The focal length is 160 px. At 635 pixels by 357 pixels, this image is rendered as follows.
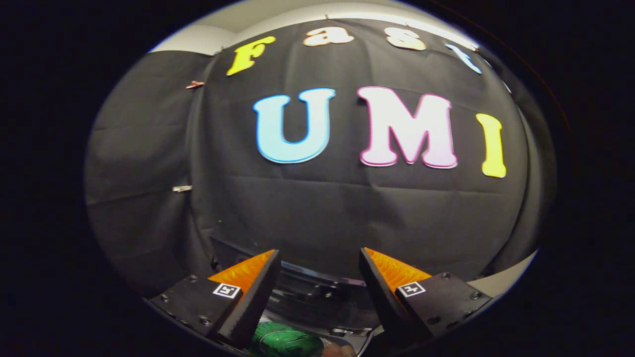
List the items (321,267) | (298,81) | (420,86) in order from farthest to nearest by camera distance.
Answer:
(321,267) → (298,81) → (420,86)

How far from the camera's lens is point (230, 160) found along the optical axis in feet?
2.146

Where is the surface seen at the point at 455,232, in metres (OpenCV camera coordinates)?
(0.517, 0.211, 0.442)

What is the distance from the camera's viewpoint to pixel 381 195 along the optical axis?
0.517m

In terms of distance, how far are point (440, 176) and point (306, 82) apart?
0.638 m

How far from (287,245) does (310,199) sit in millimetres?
267

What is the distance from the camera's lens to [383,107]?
0.463 m

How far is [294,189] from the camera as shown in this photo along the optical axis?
1.959ft

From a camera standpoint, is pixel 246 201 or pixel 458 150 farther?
pixel 246 201

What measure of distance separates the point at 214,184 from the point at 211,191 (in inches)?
2.04

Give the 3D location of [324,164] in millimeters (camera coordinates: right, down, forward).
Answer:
(11, -83, 553)

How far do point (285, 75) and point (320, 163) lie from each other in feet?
1.577

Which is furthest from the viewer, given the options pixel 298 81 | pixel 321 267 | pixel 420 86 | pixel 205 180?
pixel 205 180

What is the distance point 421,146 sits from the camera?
45.4cm

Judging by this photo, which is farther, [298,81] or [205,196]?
[205,196]

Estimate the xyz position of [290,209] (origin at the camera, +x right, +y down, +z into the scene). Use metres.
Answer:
(-0.120, 0.109, 0.614)

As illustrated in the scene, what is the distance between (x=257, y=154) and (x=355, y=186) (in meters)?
0.408

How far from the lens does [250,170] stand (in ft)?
2.085

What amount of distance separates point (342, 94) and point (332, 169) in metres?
0.317

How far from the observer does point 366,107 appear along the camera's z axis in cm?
47.9

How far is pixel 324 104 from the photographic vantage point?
1.684 feet

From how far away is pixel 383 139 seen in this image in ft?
1.589
